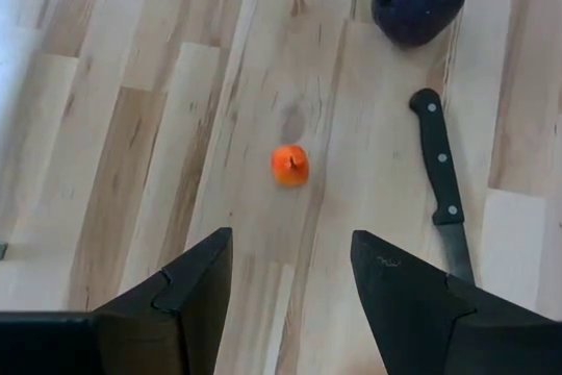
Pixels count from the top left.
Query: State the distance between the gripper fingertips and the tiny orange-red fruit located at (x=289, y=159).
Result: Distance from the fingertips to the tiny orange-red fruit located at (x=289, y=159): 5.5 inches.
